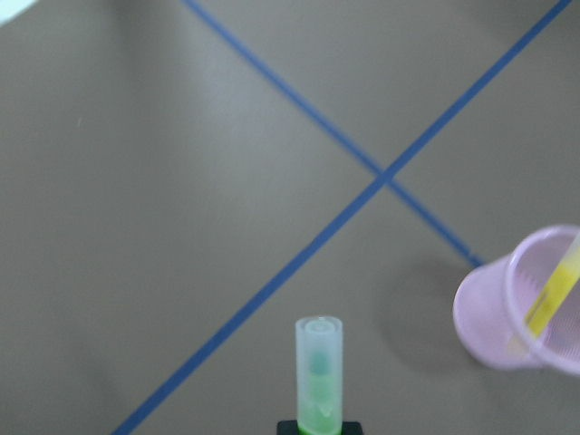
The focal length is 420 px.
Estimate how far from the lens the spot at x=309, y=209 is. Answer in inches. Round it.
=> about 15 inches
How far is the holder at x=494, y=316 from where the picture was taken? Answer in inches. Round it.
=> about 12 inches
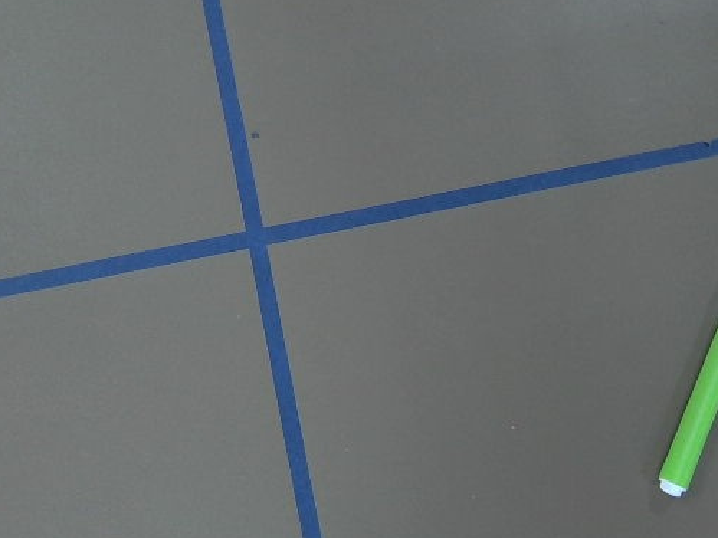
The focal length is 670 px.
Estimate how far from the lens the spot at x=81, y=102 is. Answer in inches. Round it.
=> about 16 inches
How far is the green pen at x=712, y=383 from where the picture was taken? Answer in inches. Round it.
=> about 14 inches
